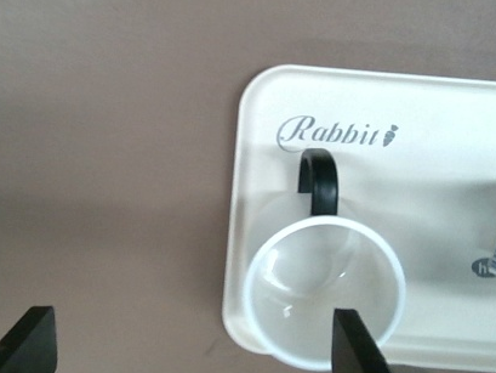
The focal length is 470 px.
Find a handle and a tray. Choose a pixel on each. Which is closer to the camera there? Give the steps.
Handle: at (318, 180), depth ~ 27.5 cm
Tray: at (431, 151), depth ~ 34.3 cm
Compare the depths: 27.5 < 34.3
Closer to the camera: handle
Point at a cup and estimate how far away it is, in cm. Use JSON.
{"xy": [320, 263], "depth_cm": 35.7}
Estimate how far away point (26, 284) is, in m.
0.370
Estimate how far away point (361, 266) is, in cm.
33.3
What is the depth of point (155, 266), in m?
0.366
